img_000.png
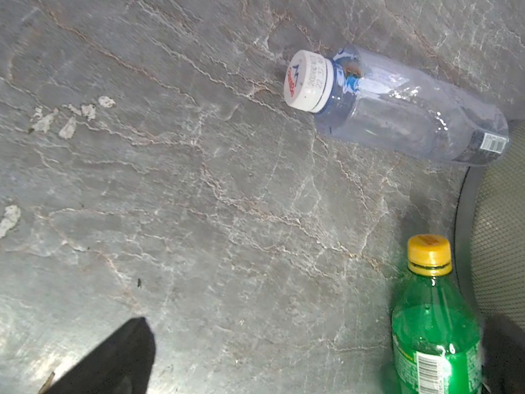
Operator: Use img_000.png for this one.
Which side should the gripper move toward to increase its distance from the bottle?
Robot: Left
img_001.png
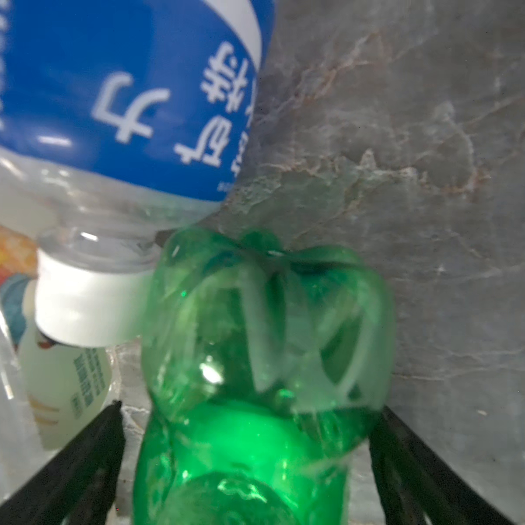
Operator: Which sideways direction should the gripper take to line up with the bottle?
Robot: Left
